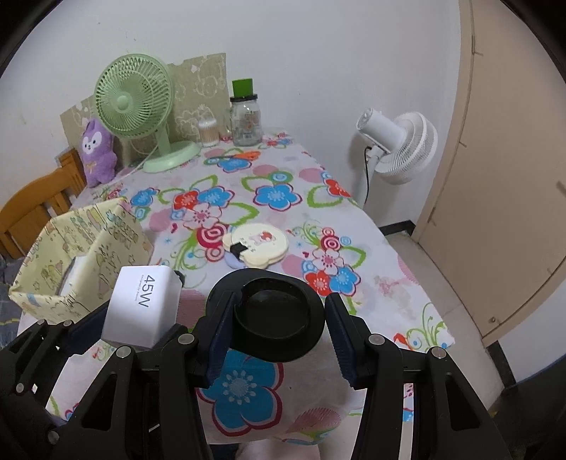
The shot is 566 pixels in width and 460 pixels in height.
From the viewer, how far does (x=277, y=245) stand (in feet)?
0.884

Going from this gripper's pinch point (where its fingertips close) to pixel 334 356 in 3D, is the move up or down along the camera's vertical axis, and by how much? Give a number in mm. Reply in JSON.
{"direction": "down", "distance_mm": 72}

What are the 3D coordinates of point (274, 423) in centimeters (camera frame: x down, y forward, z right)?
(15.5, 14.0, -0.6)

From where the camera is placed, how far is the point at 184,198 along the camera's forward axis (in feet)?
1.236

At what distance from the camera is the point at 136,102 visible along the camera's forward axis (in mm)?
309

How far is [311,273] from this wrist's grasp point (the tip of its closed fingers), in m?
0.129

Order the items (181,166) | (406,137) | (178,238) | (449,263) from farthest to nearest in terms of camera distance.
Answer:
1. (449,263)
2. (406,137)
3. (181,166)
4. (178,238)

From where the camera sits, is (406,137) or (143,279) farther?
(406,137)

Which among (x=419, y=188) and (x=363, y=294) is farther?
(x=419, y=188)

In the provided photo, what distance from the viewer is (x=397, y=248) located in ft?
4.073

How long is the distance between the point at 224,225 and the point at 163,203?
15.7cm

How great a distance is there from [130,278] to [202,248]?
169 millimetres

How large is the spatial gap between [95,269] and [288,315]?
0.191 meters

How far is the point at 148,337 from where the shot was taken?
3.77 inches

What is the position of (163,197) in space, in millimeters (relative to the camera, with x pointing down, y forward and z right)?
(-90, 386, -236)

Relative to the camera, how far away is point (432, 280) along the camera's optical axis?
105.9 centimetres

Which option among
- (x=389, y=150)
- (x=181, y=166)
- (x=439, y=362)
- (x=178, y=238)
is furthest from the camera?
(x=389, y=150)

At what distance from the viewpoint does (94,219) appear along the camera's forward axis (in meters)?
0.222

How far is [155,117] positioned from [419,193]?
1.288m

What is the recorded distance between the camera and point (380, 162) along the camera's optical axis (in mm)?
674

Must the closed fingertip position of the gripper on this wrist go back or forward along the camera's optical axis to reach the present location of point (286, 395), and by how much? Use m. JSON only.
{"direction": "forward", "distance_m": 0.029}

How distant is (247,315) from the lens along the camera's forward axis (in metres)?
0.115

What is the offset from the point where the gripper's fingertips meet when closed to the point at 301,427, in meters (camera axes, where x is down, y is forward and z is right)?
(0.123, 0.007, 0.016)

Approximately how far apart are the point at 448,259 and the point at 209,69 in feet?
4.757

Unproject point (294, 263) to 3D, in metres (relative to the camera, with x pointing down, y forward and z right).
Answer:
(0.026, 0.264, 0.016)

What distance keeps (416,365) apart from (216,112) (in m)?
0.723

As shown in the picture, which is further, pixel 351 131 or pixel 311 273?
pixel 351 131
